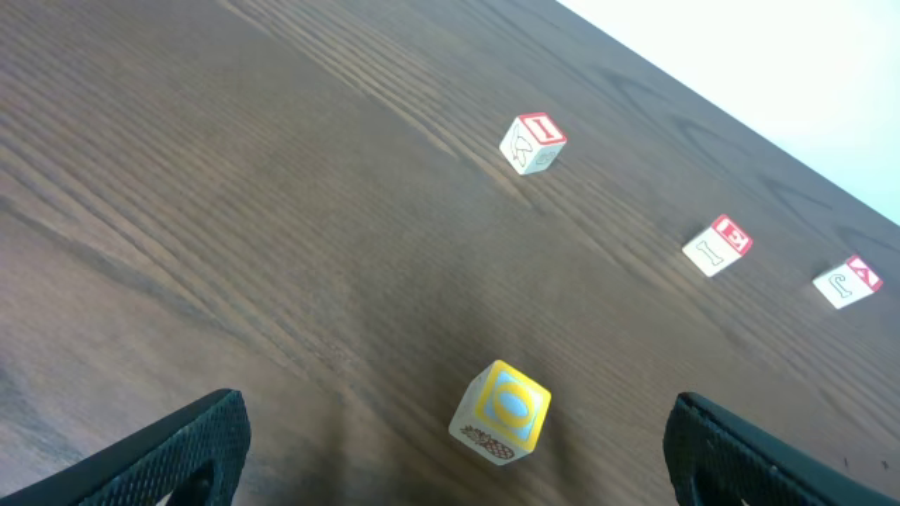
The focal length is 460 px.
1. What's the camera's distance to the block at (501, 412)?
~19.0 centimeters
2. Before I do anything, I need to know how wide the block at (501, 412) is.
~3.6 centimeters
